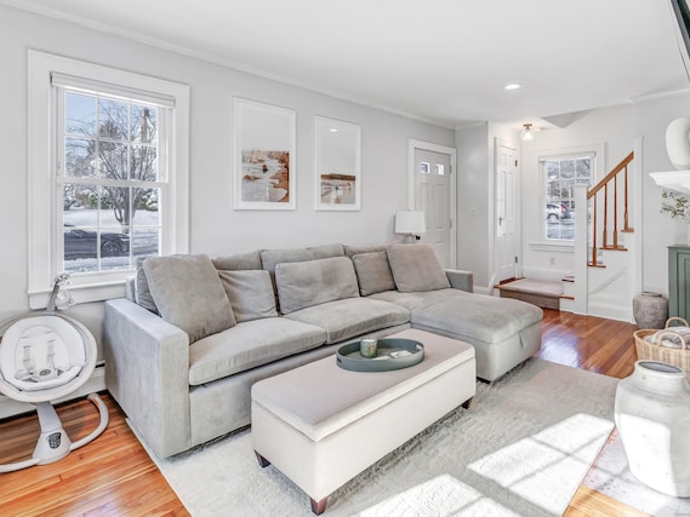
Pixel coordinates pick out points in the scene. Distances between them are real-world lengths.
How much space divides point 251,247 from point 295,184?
0.76m

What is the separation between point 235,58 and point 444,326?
266 centimetres

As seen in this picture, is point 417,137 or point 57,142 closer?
point 57,142

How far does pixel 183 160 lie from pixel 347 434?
234cm

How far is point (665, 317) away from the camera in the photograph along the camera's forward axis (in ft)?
13.6

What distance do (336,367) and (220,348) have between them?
652 mm

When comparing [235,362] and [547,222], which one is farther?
[547,222]

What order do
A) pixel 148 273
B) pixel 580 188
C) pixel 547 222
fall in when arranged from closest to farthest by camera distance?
pixel 148 273 → pixel 580 188 → pixel 547 222

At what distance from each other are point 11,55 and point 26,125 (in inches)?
15.7

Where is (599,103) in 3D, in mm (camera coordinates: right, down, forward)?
(2797, -1710, 4611)

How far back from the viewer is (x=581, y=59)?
341 cm

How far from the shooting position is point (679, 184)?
5.14 feet

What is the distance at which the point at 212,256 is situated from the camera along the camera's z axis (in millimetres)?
3236

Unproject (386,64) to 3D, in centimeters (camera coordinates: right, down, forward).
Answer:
(34, -164, 346)

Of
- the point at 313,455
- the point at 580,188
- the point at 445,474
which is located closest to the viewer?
the point at 313,455

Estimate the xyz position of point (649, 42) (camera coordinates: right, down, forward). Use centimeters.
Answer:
(223, -159, 309)

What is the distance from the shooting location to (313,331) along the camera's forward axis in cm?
260

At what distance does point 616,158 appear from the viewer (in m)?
5.74

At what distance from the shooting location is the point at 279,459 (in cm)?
177

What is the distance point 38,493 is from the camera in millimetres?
1750

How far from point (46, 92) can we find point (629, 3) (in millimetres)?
3577

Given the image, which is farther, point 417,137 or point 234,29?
point 417,137

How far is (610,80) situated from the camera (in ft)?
12.8
